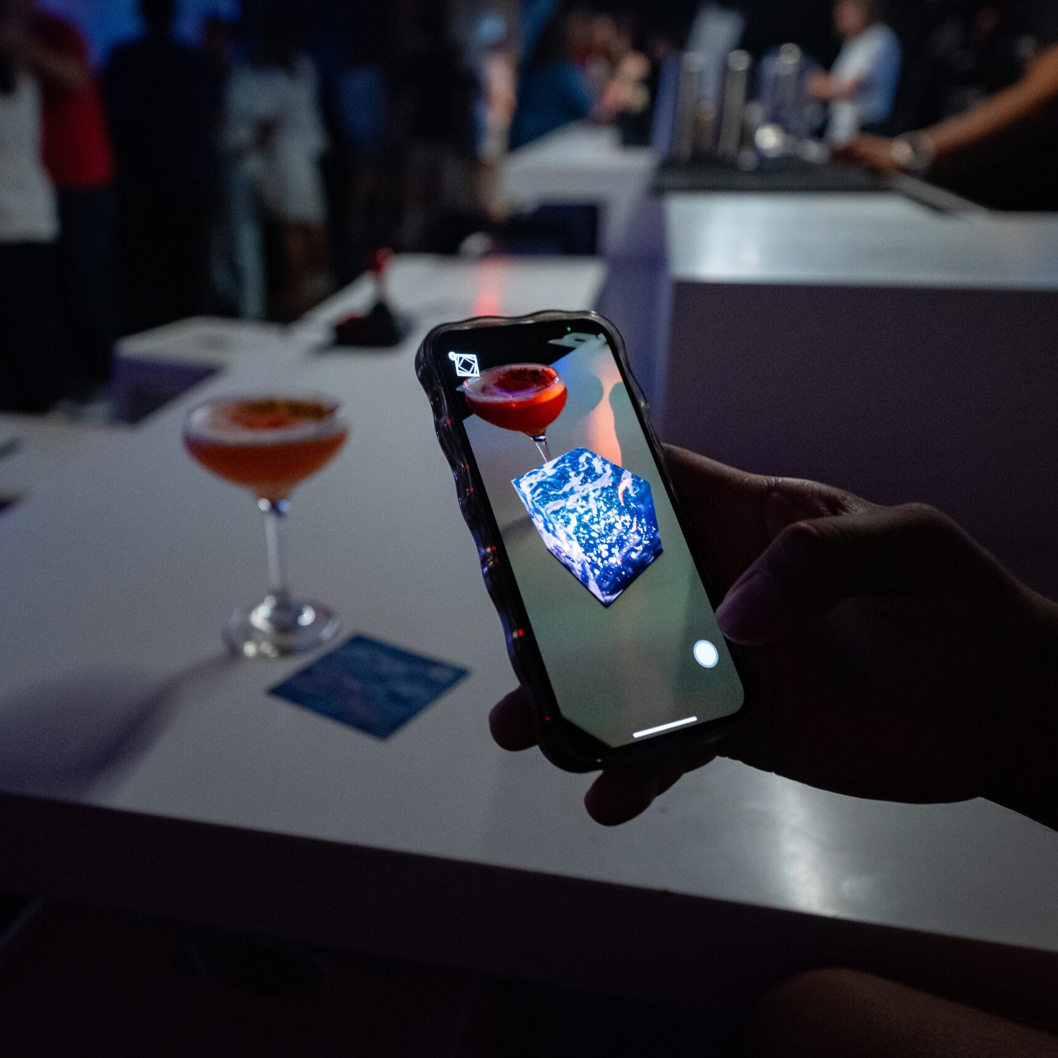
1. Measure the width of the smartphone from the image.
About 2.6 in.
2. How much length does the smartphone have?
About 5.9 in.
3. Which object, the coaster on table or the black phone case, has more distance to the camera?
The coaster on table.
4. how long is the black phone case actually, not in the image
About 5.9 in.
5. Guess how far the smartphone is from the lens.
About 15.0 in.
